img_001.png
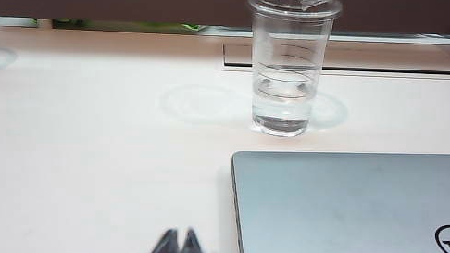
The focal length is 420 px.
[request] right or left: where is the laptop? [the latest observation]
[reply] right
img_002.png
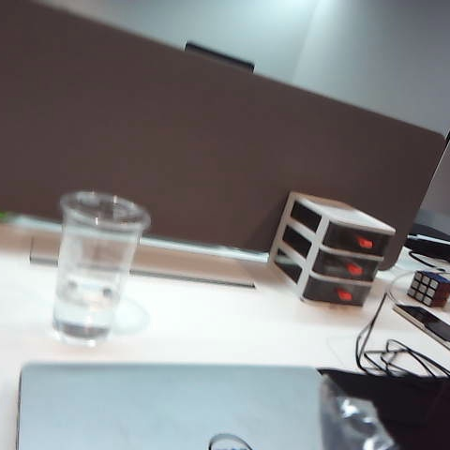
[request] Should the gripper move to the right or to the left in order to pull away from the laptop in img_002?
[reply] right
